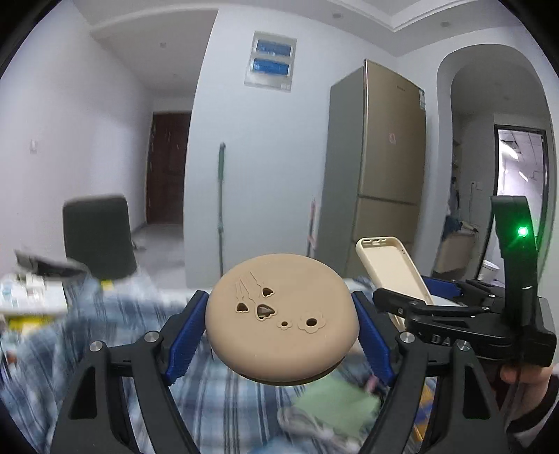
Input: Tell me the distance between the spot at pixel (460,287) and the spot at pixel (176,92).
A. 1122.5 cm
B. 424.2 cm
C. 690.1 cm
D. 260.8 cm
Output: B. 424.2 cm
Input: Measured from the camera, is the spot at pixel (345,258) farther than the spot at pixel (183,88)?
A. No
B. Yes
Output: A. No
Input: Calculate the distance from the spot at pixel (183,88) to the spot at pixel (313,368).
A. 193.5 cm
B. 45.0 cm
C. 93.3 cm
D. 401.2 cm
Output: D. 401.2 cm
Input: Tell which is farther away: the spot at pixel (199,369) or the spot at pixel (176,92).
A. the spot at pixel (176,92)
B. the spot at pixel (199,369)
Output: A. the spot at pixel (176,92)
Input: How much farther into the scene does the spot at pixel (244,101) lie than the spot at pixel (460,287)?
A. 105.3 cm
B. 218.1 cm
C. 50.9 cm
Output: A. 105.3 cm
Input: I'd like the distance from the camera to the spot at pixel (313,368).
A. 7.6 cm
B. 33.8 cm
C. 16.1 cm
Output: A. 7.6 cm
